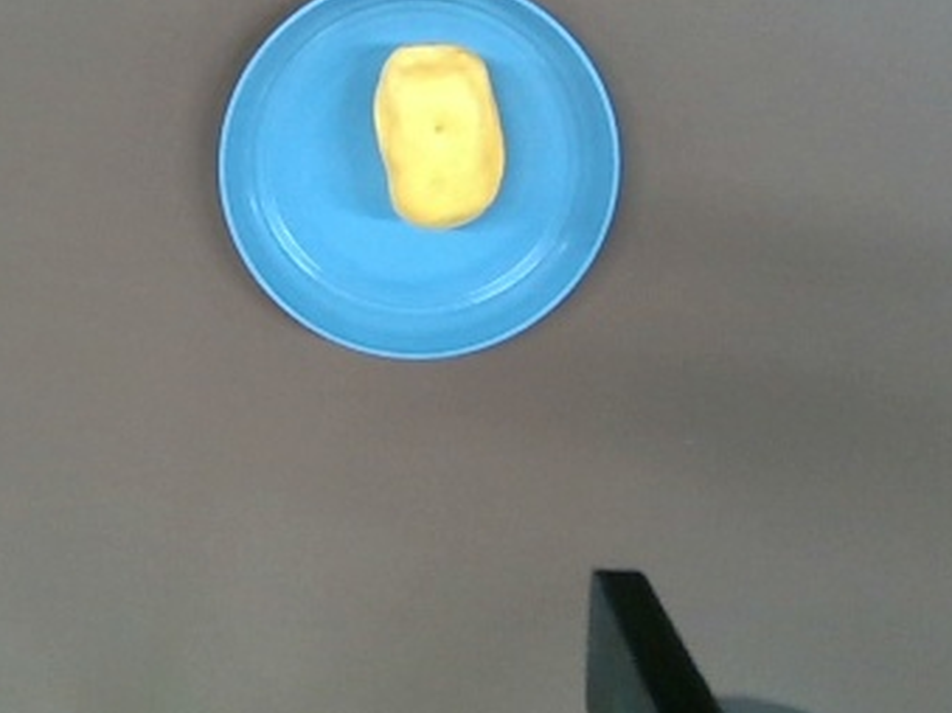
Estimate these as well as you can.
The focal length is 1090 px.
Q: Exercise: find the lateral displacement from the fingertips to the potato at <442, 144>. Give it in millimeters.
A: right: 55 mm
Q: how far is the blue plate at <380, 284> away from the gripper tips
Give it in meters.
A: 0.408 m
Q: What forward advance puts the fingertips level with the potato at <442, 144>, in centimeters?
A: 34.6 cm
